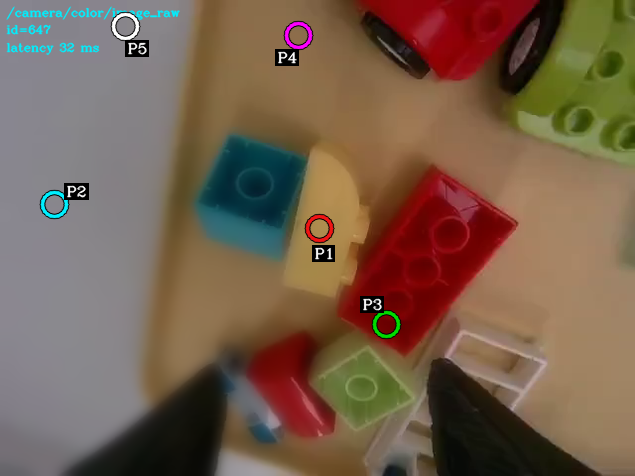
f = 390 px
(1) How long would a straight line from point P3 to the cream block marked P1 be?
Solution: Approximately 4.9 cm.
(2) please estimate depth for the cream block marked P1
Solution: Approximately 13.0 cm.
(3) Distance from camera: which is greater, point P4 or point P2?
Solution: Point P2.
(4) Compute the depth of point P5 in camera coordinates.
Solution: Approximately 14.7 cm.
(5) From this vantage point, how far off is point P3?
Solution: Approximately 15.0 cm.
